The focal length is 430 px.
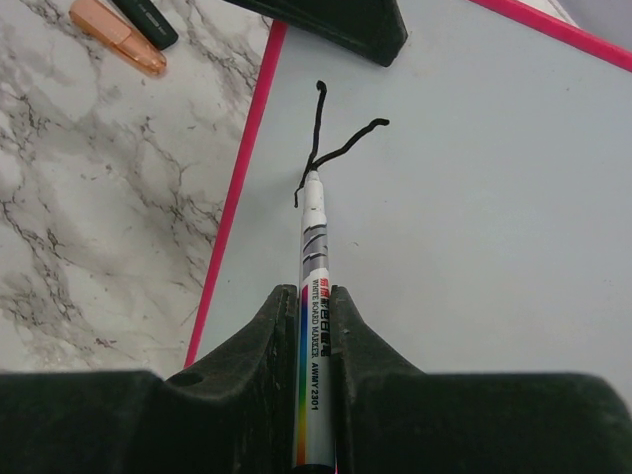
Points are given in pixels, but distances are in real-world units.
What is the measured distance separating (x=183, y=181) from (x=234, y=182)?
184mm

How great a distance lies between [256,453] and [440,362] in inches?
9.89

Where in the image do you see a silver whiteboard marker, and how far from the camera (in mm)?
(313, 258), 151 mm

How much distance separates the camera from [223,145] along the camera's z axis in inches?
15.26

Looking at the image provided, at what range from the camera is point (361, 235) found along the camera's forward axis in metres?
0.223

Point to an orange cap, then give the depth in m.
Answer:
(116, 34), 0.370 m

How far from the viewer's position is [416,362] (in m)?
0.292

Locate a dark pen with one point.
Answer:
(144, 20)

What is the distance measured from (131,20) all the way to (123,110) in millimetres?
82

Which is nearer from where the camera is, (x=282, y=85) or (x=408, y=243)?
(x=282, y=85)

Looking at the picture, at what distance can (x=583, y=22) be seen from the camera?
0.553 metres

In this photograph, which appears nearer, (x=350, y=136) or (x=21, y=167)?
(x=350, y=136)

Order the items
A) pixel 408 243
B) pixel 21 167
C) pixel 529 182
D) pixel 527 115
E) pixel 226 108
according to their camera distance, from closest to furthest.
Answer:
pixel 527 115 → pixel 529 182 → pixel 408 243 → pixel 21 167 → pixel 226 108

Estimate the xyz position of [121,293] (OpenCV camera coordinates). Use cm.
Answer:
(-15.2, 4.4, 34.2)

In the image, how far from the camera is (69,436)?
0.031 meters

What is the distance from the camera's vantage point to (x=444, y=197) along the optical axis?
8.20 inches

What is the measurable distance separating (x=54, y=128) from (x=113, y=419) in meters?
0.390

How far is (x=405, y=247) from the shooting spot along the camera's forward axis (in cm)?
22.8

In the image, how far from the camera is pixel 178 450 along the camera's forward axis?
4.2cm

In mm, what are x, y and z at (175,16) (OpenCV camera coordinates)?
(-129, -202, 401)
